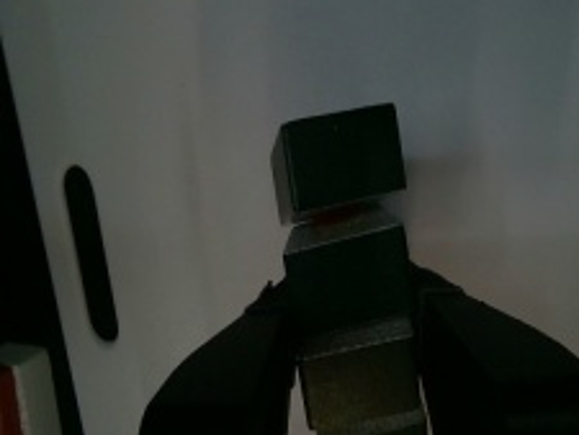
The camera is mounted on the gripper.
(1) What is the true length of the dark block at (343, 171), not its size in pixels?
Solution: Somewhere around 3.2cm.
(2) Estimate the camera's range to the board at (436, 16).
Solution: The depth is 16.8cm.
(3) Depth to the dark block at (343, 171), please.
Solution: Somewhere near 11.2cm.
